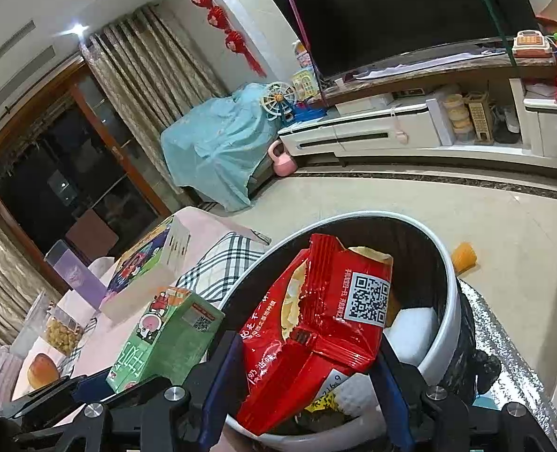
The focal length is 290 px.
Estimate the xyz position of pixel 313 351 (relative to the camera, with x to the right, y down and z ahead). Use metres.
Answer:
(0.011, 0.041, 0.088)

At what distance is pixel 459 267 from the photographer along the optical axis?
26.86 inches

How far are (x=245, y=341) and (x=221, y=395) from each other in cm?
4.0

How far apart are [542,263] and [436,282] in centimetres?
68.7

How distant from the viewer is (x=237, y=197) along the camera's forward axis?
1949mm

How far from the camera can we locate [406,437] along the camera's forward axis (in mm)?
56

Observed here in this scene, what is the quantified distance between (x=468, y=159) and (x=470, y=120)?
16.3cm

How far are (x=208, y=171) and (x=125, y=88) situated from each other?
1322 millimetres

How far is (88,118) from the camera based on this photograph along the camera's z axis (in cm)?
218.8

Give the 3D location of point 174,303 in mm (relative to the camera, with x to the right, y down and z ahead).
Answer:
(-66, 47, 170)

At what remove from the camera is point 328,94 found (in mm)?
1381

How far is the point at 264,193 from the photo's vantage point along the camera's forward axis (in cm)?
203.5

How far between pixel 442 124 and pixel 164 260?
1.08 m

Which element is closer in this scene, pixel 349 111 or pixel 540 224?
pixel 540 224

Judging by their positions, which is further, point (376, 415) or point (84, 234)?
point (84, 234)

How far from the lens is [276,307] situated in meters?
0.12

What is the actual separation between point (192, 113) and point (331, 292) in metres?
2.60

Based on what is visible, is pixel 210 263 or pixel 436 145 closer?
pixel 210 263

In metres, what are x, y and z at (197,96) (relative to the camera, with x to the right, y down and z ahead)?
(-0.810, -1.283, 2.575)

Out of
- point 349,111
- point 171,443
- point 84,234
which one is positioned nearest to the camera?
point 171,443

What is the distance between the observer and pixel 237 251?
408 mm

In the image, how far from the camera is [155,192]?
268.3 centimetres

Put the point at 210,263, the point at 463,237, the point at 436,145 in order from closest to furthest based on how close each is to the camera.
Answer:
the point at 210,263 → the point at 463,237 → the point at 436,145
